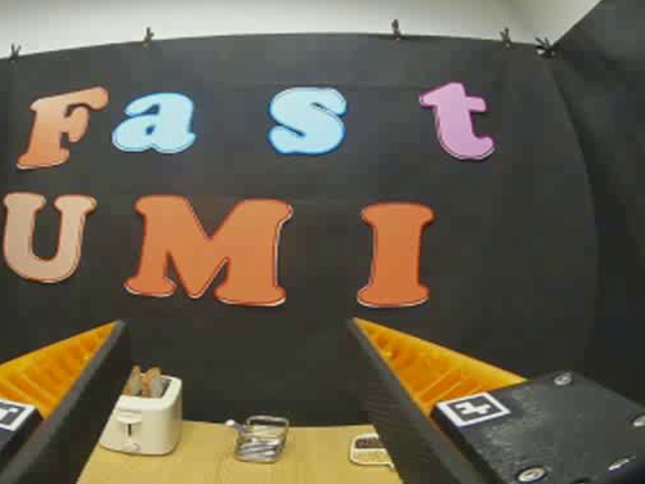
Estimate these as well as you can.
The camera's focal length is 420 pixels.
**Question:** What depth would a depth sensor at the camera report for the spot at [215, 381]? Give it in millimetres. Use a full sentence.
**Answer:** By my estimate, the spot at [215, 381] is 995 mm from the camera.

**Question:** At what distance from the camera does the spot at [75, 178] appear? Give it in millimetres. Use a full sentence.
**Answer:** In camera coordinates, the spot at [75, 178] has a depth of 1044 mm.

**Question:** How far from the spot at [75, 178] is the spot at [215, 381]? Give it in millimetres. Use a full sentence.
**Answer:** Between the spot at [215, 381] and the spot at [75, 178], the distance is 761 mm.

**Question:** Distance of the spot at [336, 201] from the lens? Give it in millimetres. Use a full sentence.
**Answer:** The camera sees the spot at [336, 201] at a depth of 1083 mm.

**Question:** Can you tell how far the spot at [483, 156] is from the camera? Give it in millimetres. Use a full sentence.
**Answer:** Looking through the camera, the spot at [483, 156] is about 1140 mm away.

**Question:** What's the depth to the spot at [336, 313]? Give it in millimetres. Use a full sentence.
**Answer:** Measured from the camera, the spot at [336, 313] is 1041 mm away.

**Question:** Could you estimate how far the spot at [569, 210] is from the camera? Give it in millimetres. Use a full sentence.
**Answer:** In camera coordinates, the spot at [569, 210] has a depth of 1137 mm.

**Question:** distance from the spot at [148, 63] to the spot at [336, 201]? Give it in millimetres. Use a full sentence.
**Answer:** The spot at [148, 63] and the spot at [336, 201] are 762 mm apart.

